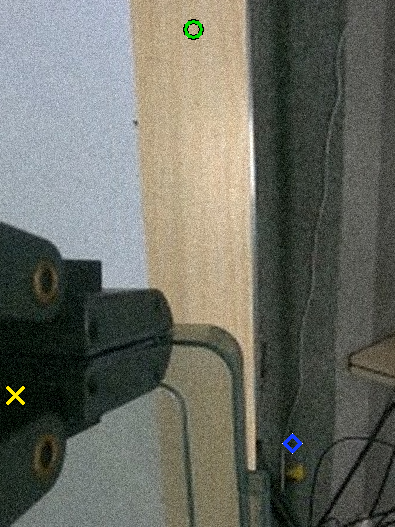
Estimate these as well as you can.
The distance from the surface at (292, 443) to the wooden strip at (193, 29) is one hundred thirty-three centimetres.
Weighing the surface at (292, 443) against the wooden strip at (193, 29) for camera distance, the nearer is the wooden strip at (193, 29).
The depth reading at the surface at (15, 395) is eight centimetres.
